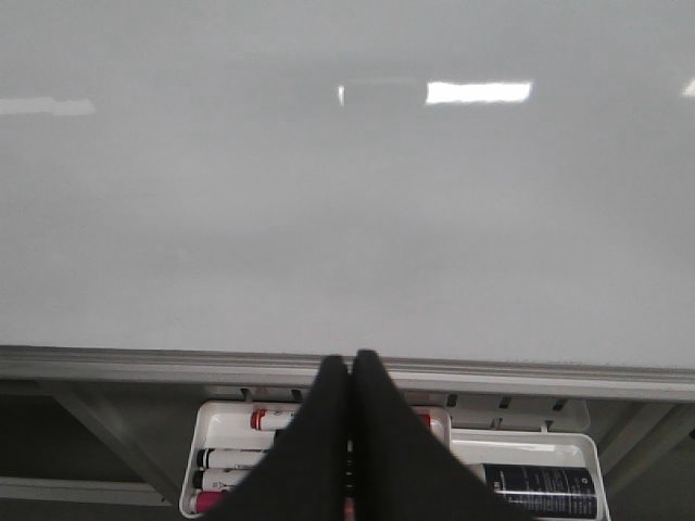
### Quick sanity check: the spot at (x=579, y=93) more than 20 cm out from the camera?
yep

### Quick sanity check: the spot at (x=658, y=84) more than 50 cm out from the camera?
nope

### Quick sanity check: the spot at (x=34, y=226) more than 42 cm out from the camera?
nope

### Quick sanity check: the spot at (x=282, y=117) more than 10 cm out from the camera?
yep

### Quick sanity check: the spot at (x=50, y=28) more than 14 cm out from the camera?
yep

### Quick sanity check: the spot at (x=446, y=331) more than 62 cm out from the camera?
nope

